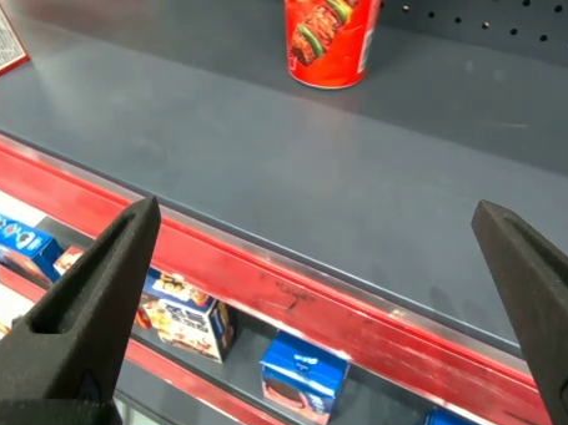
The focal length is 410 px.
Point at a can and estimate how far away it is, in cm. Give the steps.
Pixel: (330, 24)
Opposite edges: (287, 44), (370, 44)
Size in the image = 370 − 287 = 83 px
Actual size ≈ 6.3 cm
Distance = focal length × actual size / size in the image = 410 × 6.3 / 83 = 31.1 cm
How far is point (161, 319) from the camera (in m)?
0.536
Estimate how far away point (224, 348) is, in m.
0.560
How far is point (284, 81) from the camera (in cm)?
33.7
